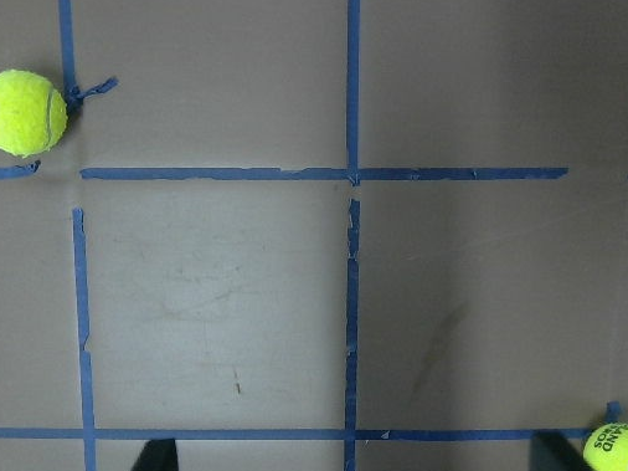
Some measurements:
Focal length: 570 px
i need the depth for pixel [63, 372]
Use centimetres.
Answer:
51.9 cm.
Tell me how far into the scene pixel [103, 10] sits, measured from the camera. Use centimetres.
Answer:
47.5 cm.
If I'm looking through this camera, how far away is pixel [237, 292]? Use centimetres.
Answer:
51.1 cm.
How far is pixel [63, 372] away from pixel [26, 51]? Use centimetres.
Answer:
28.2 cm.
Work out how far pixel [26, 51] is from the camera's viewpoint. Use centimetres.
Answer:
47.9 cm.
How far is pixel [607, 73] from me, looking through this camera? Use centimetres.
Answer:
48.8 cm.
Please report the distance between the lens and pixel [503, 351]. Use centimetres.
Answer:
52.1 cm.
